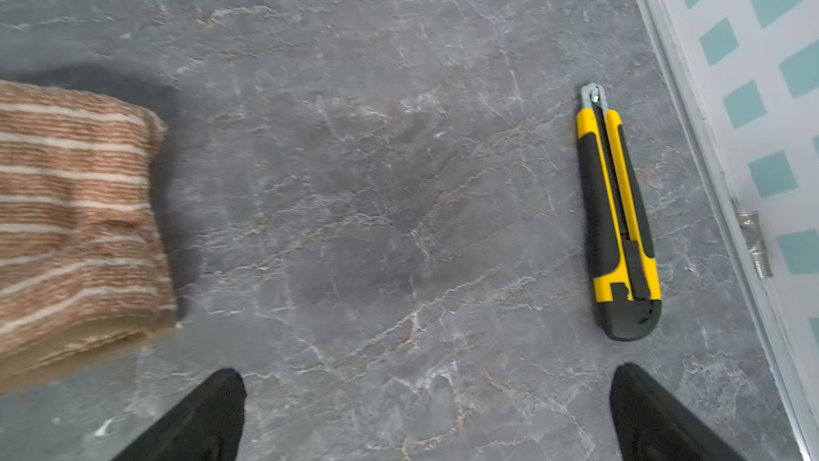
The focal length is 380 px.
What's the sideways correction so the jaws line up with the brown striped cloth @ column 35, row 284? Left 162 mm
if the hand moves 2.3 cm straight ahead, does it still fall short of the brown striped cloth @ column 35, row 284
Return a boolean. True
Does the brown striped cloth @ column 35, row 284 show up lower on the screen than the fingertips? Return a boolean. False
